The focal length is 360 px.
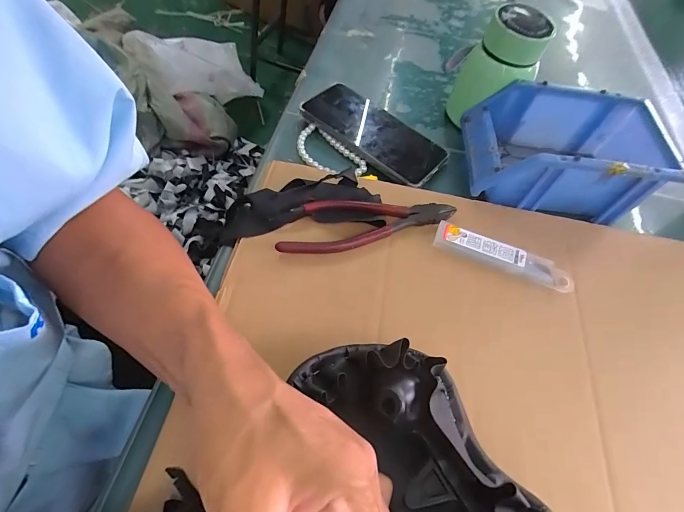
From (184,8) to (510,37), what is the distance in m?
2.613

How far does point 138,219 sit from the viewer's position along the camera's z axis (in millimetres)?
242

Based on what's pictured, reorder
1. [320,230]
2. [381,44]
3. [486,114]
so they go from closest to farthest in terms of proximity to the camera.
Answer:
1. [320,230]
2. [486,114]
3. [381,44]

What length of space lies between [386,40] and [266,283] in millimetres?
459

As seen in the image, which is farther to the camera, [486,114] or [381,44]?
[381,44]

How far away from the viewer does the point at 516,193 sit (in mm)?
355

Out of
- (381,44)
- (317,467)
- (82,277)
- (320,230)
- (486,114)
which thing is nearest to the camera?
(317,467)

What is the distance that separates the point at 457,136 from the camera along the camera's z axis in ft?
1.523

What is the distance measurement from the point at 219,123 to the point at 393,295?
1192 millimetres

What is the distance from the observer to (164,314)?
7.52 inches

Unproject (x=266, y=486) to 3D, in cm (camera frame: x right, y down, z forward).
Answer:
(-2.7, 8.3, 13.1)

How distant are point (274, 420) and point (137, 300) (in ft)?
0.375

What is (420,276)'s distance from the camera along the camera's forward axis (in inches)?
12.17

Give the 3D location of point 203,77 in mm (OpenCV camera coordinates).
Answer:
(-542, -696, 1410)

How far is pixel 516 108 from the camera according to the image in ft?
1.310

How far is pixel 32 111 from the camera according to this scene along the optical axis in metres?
0.170

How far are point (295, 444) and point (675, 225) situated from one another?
1.735 ft

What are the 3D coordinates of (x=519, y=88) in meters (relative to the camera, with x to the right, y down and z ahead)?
(0.188, -0.178, 0.383)

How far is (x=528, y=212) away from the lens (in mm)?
367

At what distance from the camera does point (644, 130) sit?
15.99 inches

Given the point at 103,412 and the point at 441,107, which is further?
the point at 441,107

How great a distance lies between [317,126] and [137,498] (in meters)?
0.359

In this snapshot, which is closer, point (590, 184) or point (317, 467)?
point (317, 467)
